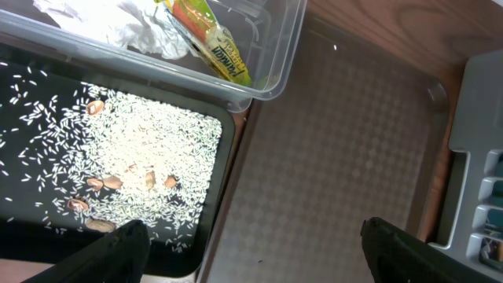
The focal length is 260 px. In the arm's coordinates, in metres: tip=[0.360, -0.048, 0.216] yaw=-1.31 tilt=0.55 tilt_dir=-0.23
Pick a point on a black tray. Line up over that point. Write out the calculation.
Black tray: pixel (32, 244)
Where the gripper would land: (200, 174)
Error right in the image ≈ -0.168 m
Error up in the image ≈ -0.069 m
Image right, in the arm's axes = (cos(yaw), sin(yaw)) = (cos(-1.31), sin(-1.31)) = (0.258, -0.966)
Image up, in the arm's axes = (-sin(yaw), cos(yaw)) = (0.966, 0.258)
Move = error right × image right + error up × image up = -0.168 × (0.258, -0.966) + (-0.069) × (0.966, 0.258) = (-0.110, 0.144) m
New position = tip + move = (0.360, -0.048) + (-0.110, 0.144) = (0.250, 0.096) m
Length of the move = √((-0.110)² + 0.144²) = 0.181 m
Lined up before moving (within 0.02 m)? 0.181 ≥ 0.02, so no
